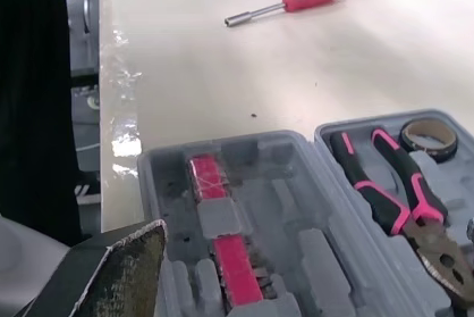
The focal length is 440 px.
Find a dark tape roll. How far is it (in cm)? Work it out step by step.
Location: (432, 127)
Opposite edges: (403, 127), (456, 148)
Span in the image = sqrt((456 - 403)**2 + (148 - 127)**2) = 57 px
True span ~ 4.2 cm
Depth = focal length * true span / span in the image = 440 * 4.2 / 57 = 32.4 cm
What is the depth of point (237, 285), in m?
0.228
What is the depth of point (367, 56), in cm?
47.3
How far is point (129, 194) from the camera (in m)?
0.295
